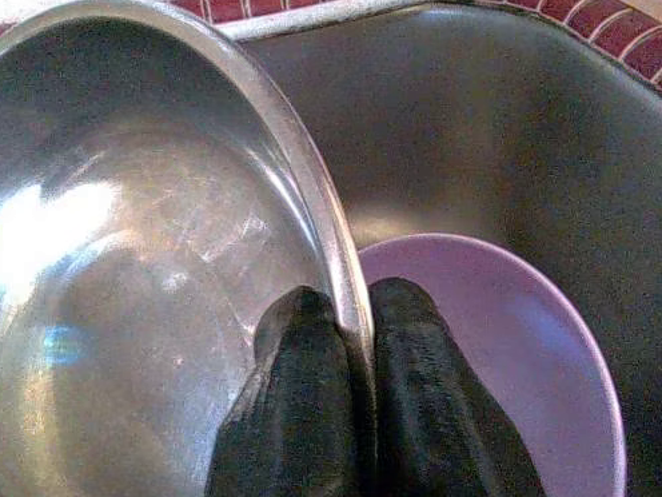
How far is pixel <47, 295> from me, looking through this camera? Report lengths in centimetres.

Roughly 15.9 cm.

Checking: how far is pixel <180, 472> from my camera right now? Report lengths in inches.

Somewhere near 4.9 in.

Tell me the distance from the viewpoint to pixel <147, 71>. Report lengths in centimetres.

12.1 cm, roughly.

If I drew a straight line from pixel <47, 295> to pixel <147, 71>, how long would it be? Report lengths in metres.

About 0.080 m apart.

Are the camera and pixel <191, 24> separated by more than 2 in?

Yes

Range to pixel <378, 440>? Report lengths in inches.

2.8 in from the camera.

